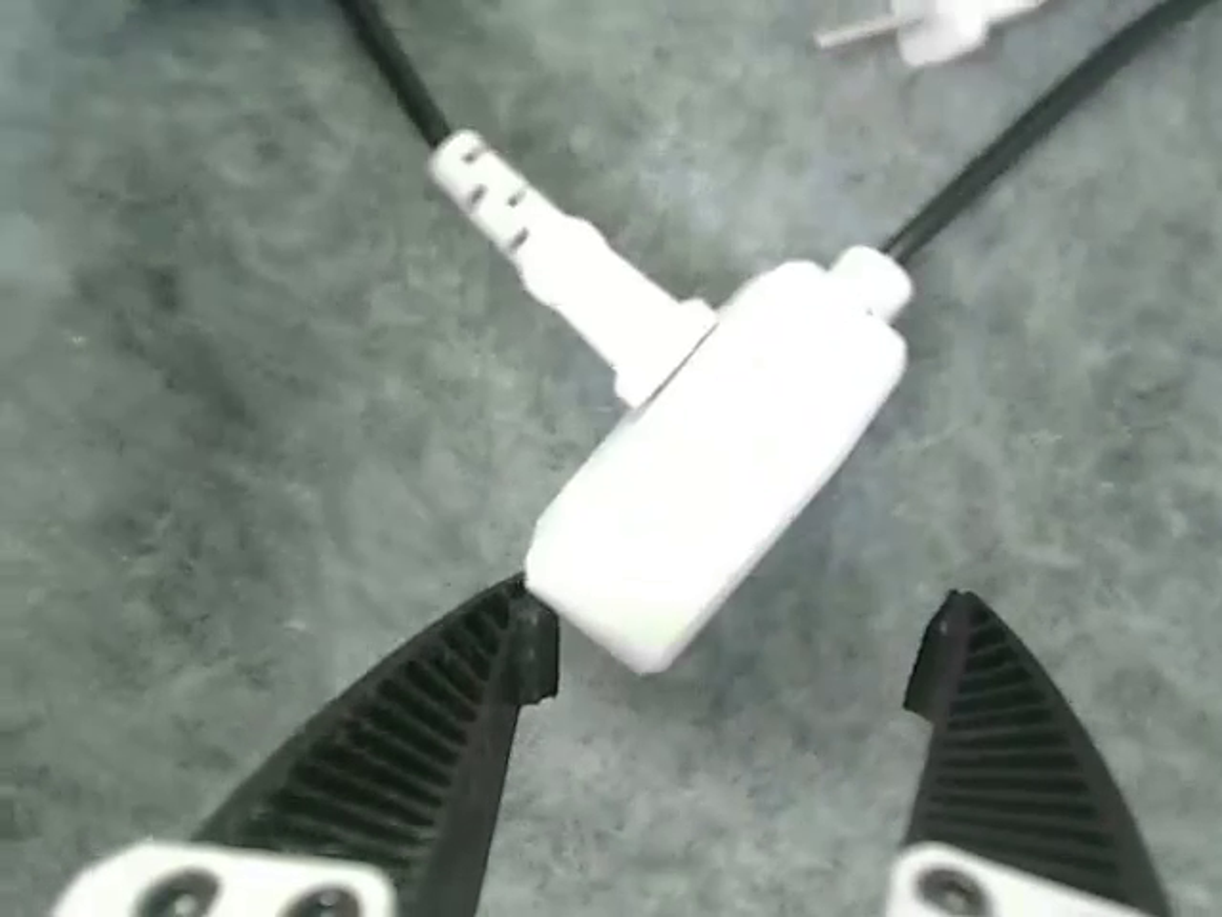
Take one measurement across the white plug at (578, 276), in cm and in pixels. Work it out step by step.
Real span ~ 3.9 cm
Edges: (432, 149), (678, 364)
Span in the image = sqrt((678 - 432)**2 + (364 - 149)**2) = 327 px
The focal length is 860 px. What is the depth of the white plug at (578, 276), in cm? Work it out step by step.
Distance from the camera = focal length * real span / span in the image = 860 * 3.9 / 327 = 10.3 cm
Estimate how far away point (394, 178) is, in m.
0.118
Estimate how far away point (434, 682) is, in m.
0.100
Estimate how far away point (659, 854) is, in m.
0.137
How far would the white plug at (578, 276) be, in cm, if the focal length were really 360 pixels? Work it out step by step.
Distance from the camera = focal length * real span / span in the image = 360 * 3.9 / 327 = 4.3 cm
